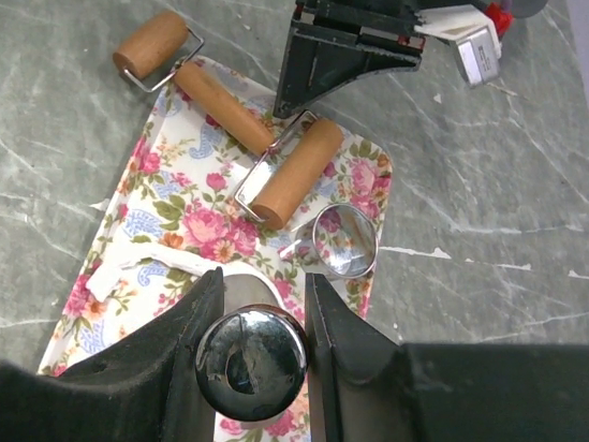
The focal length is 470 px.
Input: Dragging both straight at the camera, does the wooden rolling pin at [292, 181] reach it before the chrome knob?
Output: no
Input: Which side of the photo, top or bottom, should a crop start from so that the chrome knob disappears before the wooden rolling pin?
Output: bottom
